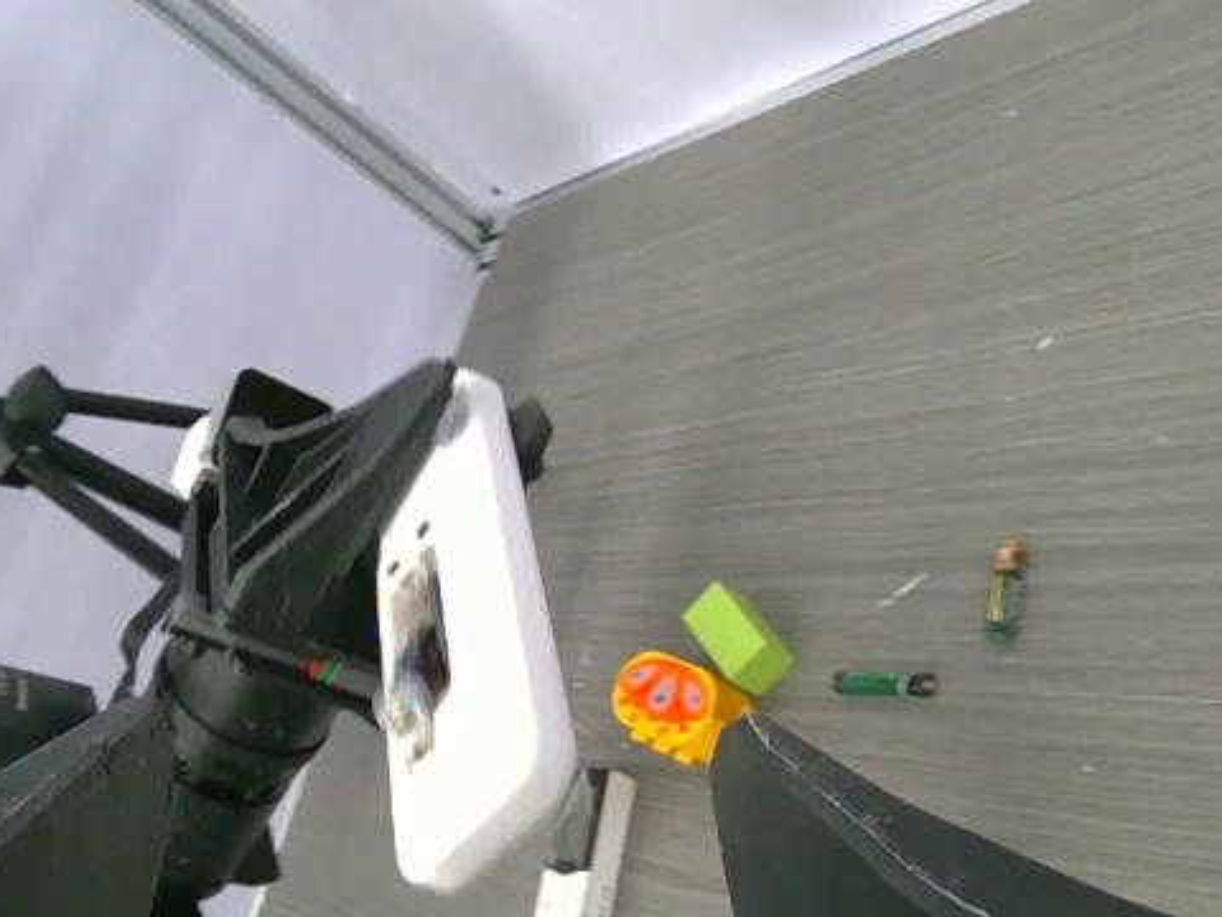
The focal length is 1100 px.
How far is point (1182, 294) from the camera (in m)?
0.435
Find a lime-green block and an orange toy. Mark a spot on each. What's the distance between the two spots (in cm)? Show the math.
Lime-green block: at (744, 648), depth ≈ 50.2 cm
Orange toy: at (675, 701), depth ≈ 51.1 cm
Gap in the image plane ≈ 3.9 cm
Depth gap = 51.1 − 50.2 = 0.9 cm
Total distance = √(gap in the image plane² + depth gap²) = √(3.9² + 0.9²) = 4.0 cm
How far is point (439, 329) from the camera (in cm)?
94.1
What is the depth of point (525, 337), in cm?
80.1
